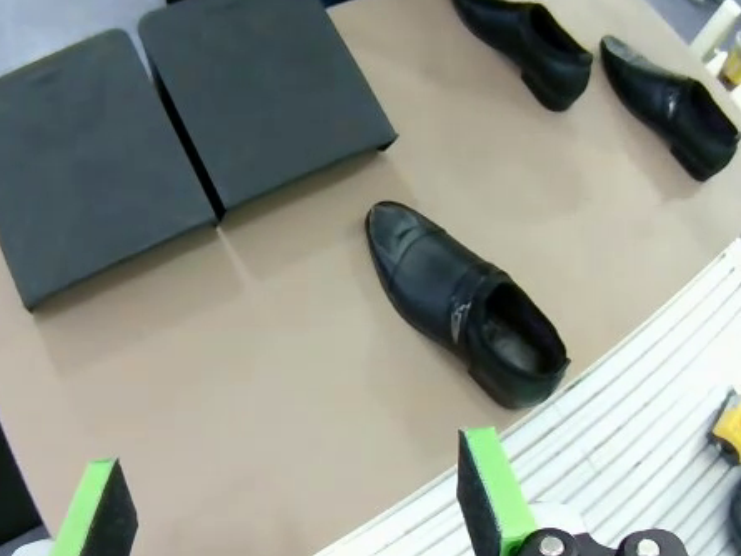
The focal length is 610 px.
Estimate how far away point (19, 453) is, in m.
0.562
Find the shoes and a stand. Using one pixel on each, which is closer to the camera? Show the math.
Shoes: at (465, 300), depth: about 56.2 cm
Stand: at (174, 129), depth: about 63.5 cm
Comparison: 56.2 < 63.5
Answer: shoes
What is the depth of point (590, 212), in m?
0.704
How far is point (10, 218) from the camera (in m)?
0.566
